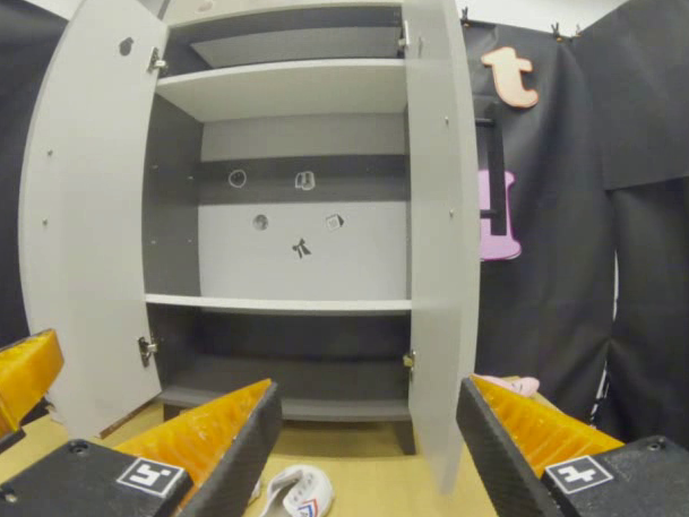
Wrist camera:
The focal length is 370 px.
Input: closer to camera: the surface at (223, 184) or the surface at (304, 69)?
Output: the surface at (304, 69)
Input: Distance of the surface at (239, 386) from the lens? No need to be exact.
Output: 25 inches
Input: Which of the two, the surface at (301, 375) or the surface at (83, 232), is further from the camera?
Output: the surface at (301, 375)
